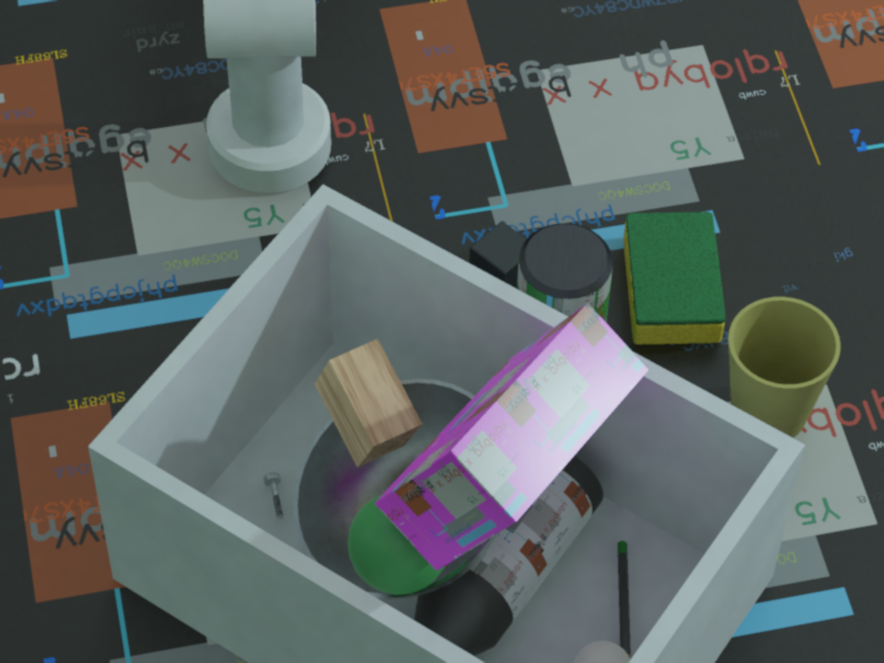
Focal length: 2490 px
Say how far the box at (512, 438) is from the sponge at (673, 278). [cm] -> 37cm.
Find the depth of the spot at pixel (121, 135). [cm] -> 197cm.
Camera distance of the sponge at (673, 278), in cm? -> 185cm.
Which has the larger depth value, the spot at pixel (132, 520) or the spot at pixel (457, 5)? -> The spot at pixel (457, 5).
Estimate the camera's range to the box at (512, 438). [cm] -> 152cm.
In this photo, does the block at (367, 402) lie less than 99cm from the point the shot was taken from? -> No.
